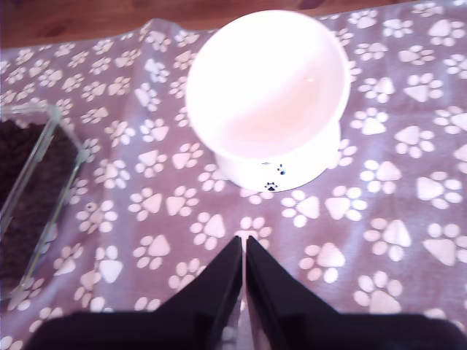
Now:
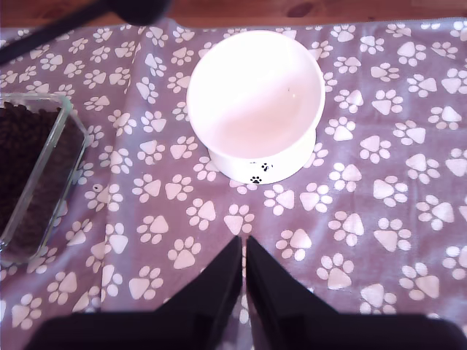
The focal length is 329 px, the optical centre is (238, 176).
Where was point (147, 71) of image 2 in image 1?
[147, 77]
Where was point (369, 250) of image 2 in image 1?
[420, 265]
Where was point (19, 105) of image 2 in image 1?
[7, 120]
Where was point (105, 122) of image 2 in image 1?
[102, 134]
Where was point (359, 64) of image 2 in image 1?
[385, 49]
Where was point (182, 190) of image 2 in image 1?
[186, 204]
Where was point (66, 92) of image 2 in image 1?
[64, 107]
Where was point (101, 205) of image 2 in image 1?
[94, 226]
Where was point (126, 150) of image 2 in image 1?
[122, 162]
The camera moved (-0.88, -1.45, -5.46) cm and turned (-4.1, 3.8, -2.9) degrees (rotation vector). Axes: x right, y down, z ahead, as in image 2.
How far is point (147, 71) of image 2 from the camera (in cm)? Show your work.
Match in image 1: (147, 77)
Lens distortion: small
Without the rotation = (147, 77) rotated by (4.1, -3.8, 2.9) degrees = (126, 43)
Shift in y = 43 - 71 = -28 px
Pixels from centre = 43 - 176 = -133 px
Depth = (focal length × move down - pixels from centre × move ahead) / shift = (329 × (-1.45) - (-133) × (-5.46)) / (-28) = (-477.05 - 726.18) / (-28) = -1203.23 / (-28) = 43.0 cm
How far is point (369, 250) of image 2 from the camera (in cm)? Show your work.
Match in image 1: (420, 265)
Lens distortion: small
Without the rotation = (420, 265) rotated by (4.1, -3.8, 2.9) degrees = (386, 246)
Shift in x = 386 - 369 = 17 px
Pixels from centre = 386 - 238 = 148 px
Depth = (focal length × move right - pixels from centre × move ahead) / shift = (329 × (-0.88) - 148 × (-5.46)) / 17 = (-289.52 - (-808.08)) / 17 = 518.56 / 17 = 30.5 cm
